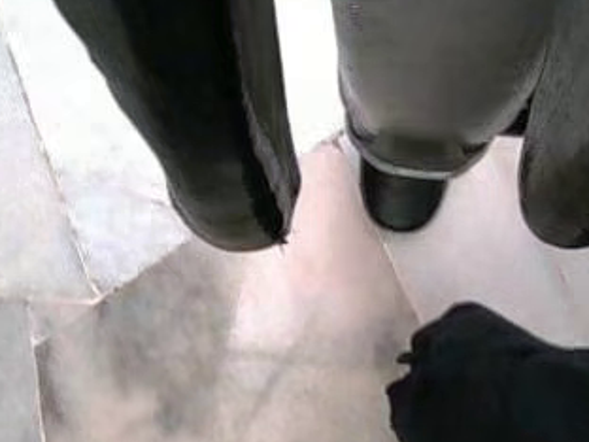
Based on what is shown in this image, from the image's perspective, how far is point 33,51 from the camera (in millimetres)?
651

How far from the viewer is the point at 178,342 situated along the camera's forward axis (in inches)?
24.30

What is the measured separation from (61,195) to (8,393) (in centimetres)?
16.4

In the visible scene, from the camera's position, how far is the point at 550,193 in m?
0.090

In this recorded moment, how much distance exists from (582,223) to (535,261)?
0.530 m

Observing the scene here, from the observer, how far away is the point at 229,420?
23.94 inches

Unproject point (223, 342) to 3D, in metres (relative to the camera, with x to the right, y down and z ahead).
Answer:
(-0.056, 0.099, 0.615)

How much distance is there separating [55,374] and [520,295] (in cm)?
38.1

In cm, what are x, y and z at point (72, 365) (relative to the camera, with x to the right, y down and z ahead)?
(-17.6, 11.7, 62.2)

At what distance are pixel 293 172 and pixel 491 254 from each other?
1.722ft

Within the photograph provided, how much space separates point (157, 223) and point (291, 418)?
19.1 cm

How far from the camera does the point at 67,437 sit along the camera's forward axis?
61.6 cm

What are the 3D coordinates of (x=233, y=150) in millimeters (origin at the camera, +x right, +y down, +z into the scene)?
(-6, -7, 74)

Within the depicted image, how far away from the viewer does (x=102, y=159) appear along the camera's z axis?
63.6 cm

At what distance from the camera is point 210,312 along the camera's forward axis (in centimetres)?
61.8

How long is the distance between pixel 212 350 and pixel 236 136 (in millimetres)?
557

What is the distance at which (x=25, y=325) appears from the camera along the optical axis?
0.627 metres

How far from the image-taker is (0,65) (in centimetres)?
65.2
